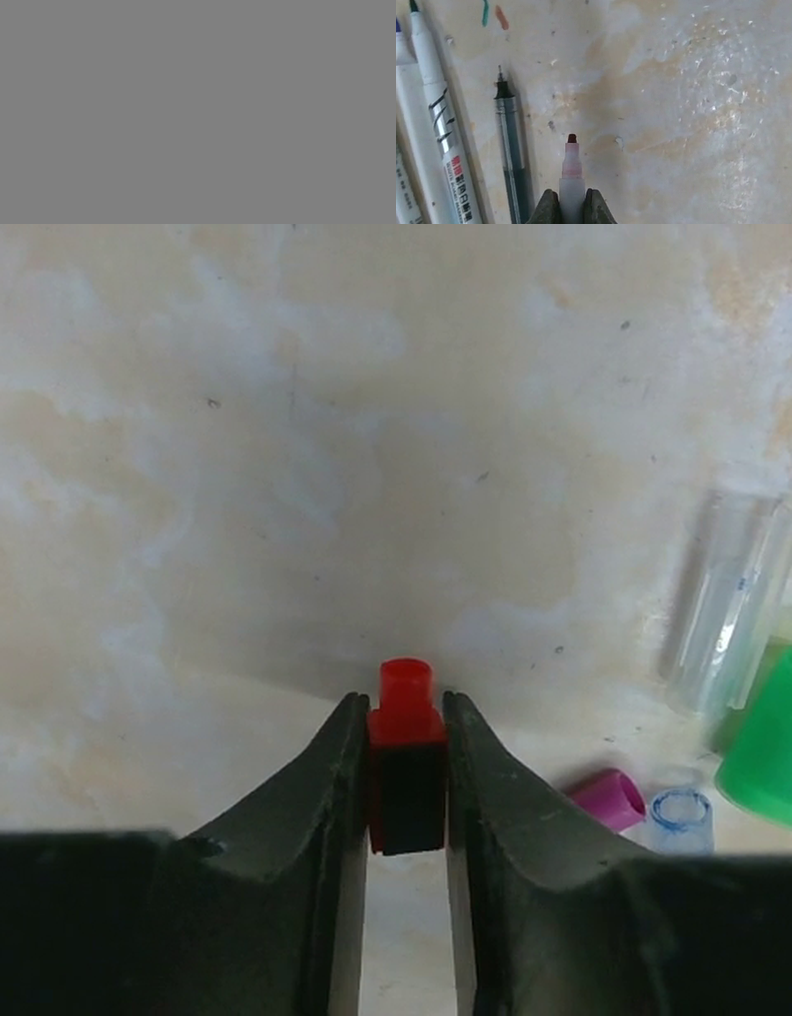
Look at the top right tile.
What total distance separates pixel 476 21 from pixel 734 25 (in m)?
0.10

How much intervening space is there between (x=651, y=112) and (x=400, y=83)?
0.11 m

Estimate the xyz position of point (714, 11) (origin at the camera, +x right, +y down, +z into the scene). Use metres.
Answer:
(0.047, -0.039, 0.153)

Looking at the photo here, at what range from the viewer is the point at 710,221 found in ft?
0.54

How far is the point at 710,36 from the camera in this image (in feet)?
0.51

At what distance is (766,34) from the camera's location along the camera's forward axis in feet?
0.50

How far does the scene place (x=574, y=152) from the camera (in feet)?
0.48

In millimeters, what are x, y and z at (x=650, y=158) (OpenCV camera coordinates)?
(24, 20, 164)

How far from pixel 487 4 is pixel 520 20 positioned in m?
0.01

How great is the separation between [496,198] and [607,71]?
3.05 inches

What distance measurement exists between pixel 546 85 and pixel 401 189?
82 mm

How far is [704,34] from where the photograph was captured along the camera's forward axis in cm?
15.4

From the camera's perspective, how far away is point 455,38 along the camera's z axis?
0.16 meters

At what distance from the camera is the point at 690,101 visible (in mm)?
159

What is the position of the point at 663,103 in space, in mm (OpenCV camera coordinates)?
(28, -3, 160)

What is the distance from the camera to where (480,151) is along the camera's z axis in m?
0.17

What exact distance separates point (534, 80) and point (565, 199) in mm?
58

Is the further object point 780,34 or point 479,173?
point 479,173

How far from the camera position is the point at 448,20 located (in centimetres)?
16.4
